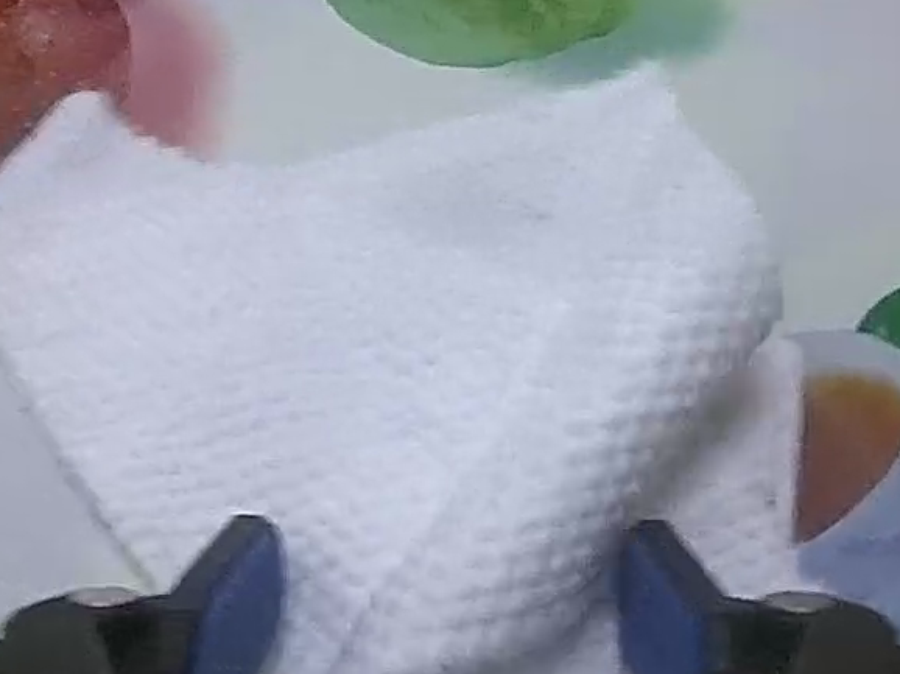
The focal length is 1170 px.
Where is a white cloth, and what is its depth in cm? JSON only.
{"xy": [394, 360], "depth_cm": 17.1}
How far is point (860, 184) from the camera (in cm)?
21.9
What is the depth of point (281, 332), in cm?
17.9
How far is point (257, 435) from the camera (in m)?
0.167
